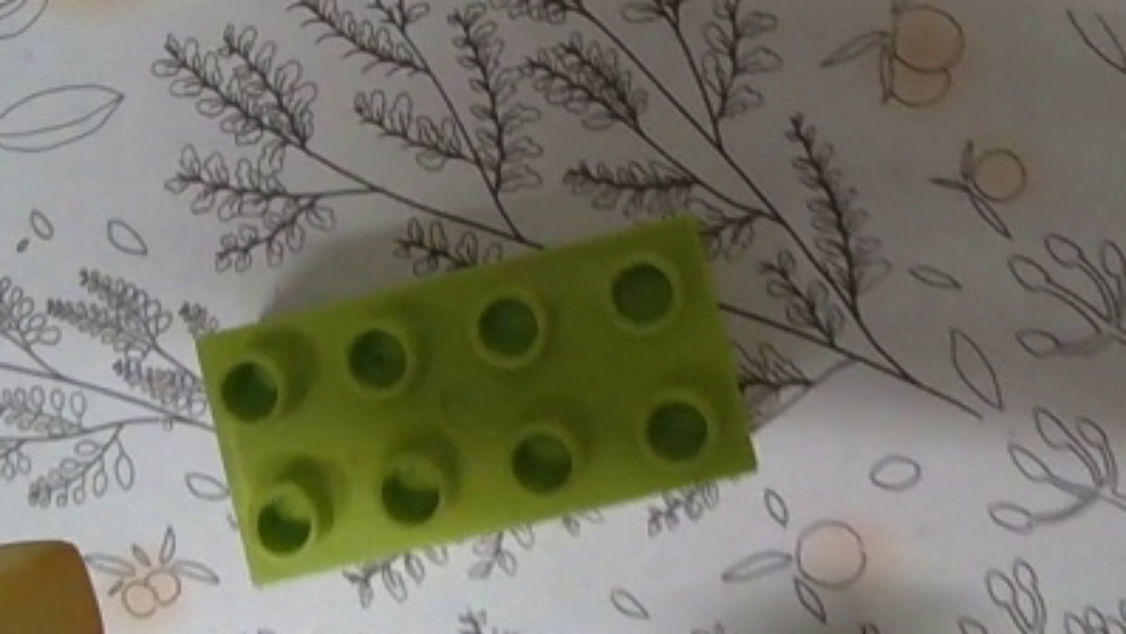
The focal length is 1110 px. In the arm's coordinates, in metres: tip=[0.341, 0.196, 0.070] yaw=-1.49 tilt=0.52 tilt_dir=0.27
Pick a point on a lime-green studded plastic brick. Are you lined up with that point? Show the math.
Lime-green studded plastic brick: pixel (507, 394)
Where the gripper would land: (651, 496)
Gap right in the image ~ -0.017 m
Gap up in the image ~ 0.011 m
Image right, in the arm's axes = (cos(yaw), sin(yaw)) = (cos(-1.49), sin(-1.49)) = (0.081, -0.997)
Image up, in the arm's axes = (-sin(yaw), cos(yaw)) = (0.997, 0.081)
Move = gap right * image right + gap up * image up = -0.017 * (0.081, -0.997) + 0.011 * (0.997, 0.081) = (0.010, 0.018) m
Goal = tip + move = (0.341, 0.196) + (0.010, 0.018) = (0.351, 0.214) m
Distance to move = sqrt(0.010**2 + 0.018**2) = 0.021 m
Lined up (within 0.02 m)? 0.021 >= 0.02, so no
